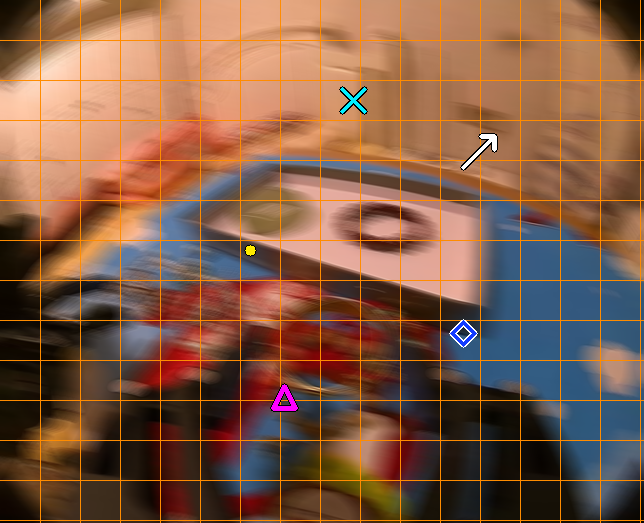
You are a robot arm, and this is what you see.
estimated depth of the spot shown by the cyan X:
92.6 centimeters.
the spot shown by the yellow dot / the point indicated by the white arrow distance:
102.6 centimeters.
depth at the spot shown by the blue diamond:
15.0 centimeters.
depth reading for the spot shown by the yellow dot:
21.2 centimeters.
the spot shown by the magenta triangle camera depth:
13.0 centimeters.
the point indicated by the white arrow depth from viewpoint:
71.1 centimeters.
